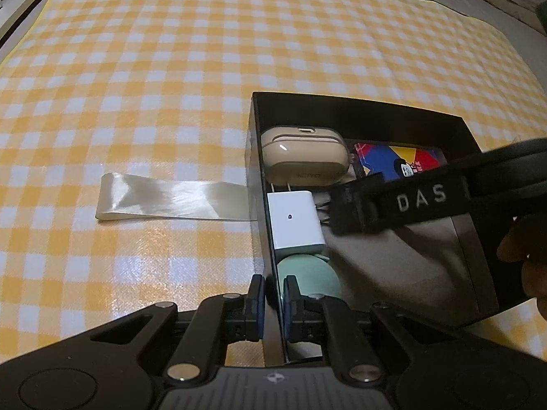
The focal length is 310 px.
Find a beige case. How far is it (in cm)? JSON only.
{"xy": [299, 156], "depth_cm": 22.0}
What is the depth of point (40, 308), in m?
0.163
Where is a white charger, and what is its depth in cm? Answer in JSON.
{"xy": [297, 232], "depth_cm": 20.2}
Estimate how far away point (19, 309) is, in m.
0.157
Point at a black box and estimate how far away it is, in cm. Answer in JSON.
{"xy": [354, 118], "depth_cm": 24.0}
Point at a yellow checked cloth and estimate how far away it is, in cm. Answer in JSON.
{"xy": [136, 72], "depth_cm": 27.8}
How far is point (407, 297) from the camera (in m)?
0.221
